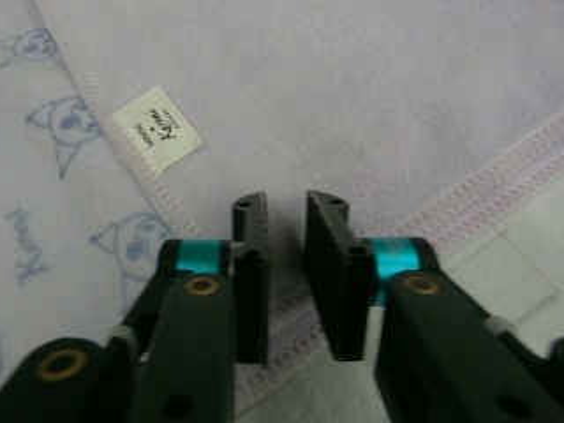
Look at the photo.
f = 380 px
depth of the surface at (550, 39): 5.6 in.
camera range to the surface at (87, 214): 4.9 in.
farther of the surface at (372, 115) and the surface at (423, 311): The surface at (372, 115).
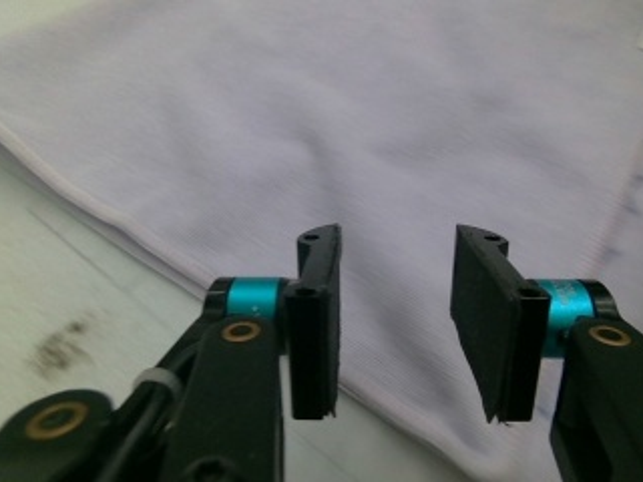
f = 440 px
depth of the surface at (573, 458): 2.6 in.
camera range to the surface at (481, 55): 10.3 in.
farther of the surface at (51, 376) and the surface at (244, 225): The surface at (244, 225).
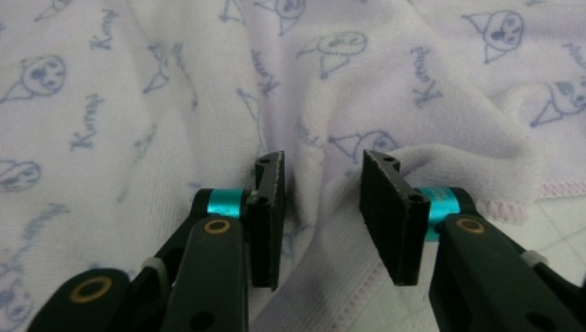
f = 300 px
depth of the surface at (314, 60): 4.4 in.
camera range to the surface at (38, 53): 5.6 in.
